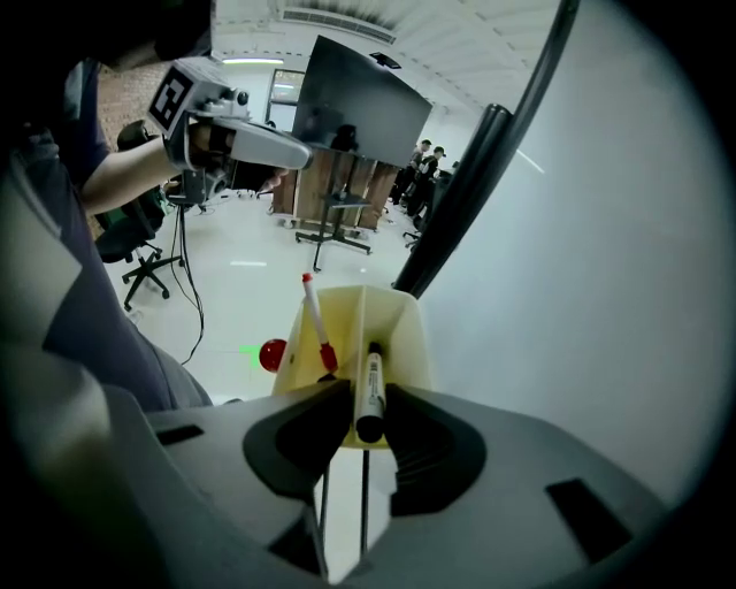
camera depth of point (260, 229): 1.85 m
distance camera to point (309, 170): 1.53 m
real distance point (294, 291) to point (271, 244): 0.74 m
